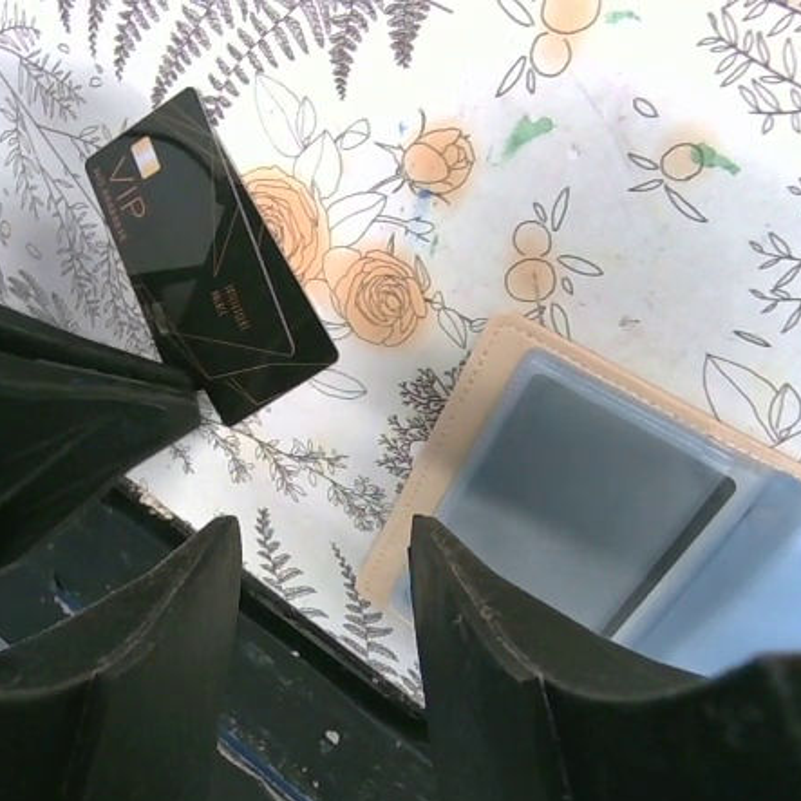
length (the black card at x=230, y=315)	3.9 inches
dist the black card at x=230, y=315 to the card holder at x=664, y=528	5.6 inches
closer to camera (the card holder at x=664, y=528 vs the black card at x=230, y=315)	the card holder
